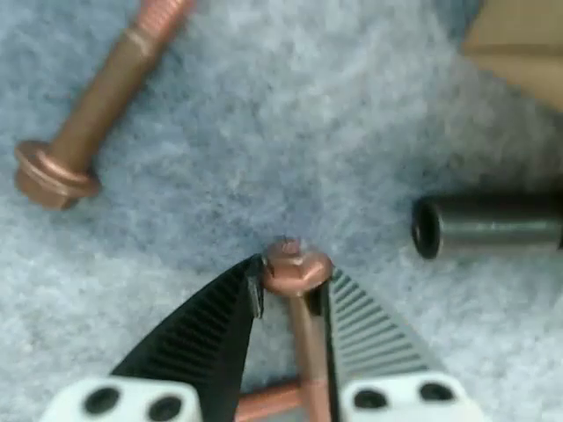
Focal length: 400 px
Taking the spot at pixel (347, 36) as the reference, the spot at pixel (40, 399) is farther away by 1.2 inches.
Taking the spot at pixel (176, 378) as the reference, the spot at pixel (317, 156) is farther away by 1.1 inches.
